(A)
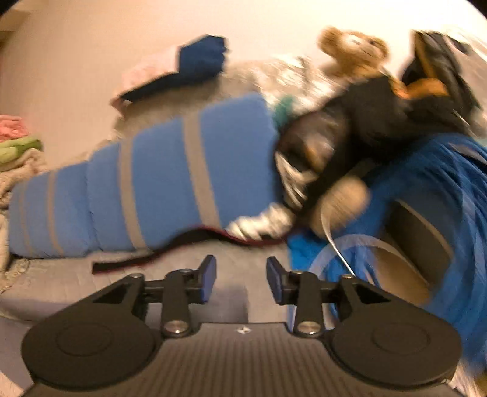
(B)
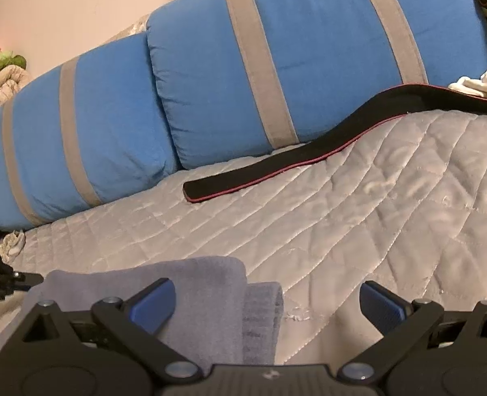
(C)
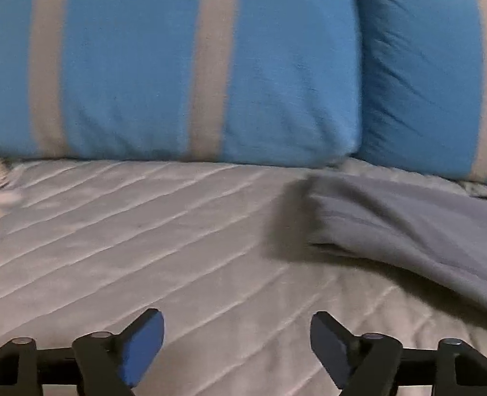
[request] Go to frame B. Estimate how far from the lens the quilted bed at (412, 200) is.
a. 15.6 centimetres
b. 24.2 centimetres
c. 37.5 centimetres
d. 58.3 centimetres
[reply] b.
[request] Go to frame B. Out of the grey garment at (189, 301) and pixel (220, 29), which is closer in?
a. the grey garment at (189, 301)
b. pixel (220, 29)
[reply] a.
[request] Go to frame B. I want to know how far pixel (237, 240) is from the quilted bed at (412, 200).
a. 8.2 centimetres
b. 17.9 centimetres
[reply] b.
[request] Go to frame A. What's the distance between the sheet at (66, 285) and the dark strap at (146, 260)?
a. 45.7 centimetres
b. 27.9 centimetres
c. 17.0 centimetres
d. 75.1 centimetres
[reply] b.
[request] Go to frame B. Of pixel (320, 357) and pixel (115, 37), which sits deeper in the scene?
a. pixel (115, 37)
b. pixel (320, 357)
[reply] a.
